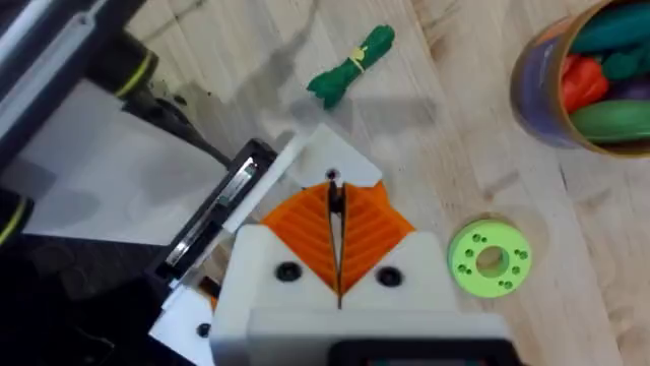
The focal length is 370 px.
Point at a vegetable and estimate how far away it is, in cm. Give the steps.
Position in the image: (350, 65)
Edge pixels: (318, 97), (389, 26)
Size in the image = sqrt((389 - 318)^2 + (97 - 26)^2) = 100 px
Actual size ≈ 9.8 cm
Distance = focal length * actual size / size in the image = 370 * 9.8 / 100 = 36.3 cm
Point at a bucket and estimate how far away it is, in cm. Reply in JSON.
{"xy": [548, 97], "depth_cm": 31.7}
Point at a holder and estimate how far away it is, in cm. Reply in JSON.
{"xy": [323, 153], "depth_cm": 23.2}
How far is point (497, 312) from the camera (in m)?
0.446
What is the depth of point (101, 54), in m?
0.110
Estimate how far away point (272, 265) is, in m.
0.125
